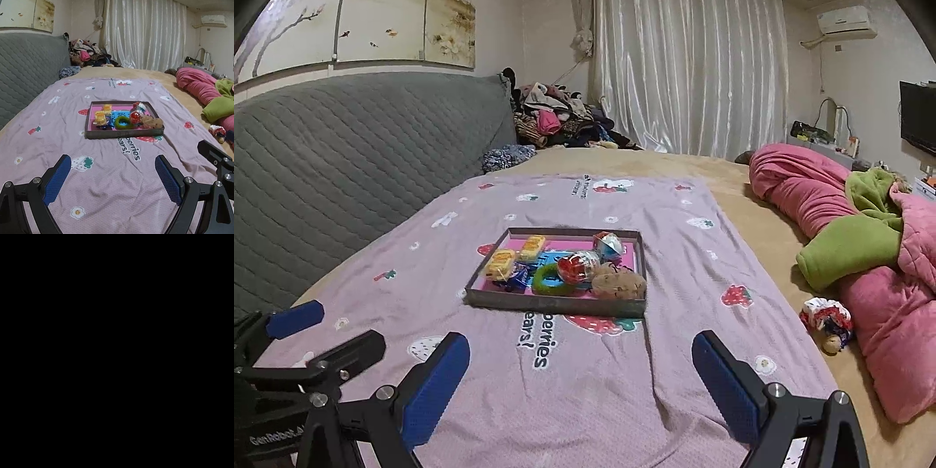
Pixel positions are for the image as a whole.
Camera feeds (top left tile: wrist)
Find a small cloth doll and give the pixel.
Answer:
(217, 132)

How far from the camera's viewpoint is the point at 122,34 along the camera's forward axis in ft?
7.063

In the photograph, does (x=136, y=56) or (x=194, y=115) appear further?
(x=136, y=56)

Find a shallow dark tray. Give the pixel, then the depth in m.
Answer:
[125, 134], 0.425 m

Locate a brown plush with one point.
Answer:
[153,123]

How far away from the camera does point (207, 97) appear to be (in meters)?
0.661

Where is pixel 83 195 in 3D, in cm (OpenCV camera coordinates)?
(-8.2, 18.7, 22.5)

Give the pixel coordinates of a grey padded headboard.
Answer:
[4, 80]

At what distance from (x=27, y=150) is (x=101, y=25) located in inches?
112.28

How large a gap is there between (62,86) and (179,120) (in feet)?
2.723

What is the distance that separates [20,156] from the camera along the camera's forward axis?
27.5cm

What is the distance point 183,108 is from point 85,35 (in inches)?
104.67

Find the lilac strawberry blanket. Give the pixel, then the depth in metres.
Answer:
(97, 183), 0.258 metres

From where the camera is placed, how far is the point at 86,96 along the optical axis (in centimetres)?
68.2

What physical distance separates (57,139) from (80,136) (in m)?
0.091

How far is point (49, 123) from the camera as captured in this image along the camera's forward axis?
17.69 inches

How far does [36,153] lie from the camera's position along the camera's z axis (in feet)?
1.001

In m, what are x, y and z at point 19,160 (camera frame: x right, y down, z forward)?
(-0.323, 0.139, 0.260)

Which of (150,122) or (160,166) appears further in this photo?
(150,122)

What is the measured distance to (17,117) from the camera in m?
0.468

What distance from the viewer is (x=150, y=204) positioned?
205 mm

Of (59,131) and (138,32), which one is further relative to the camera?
(138,32)

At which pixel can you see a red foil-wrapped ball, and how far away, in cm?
[136,117], 43.4 cm
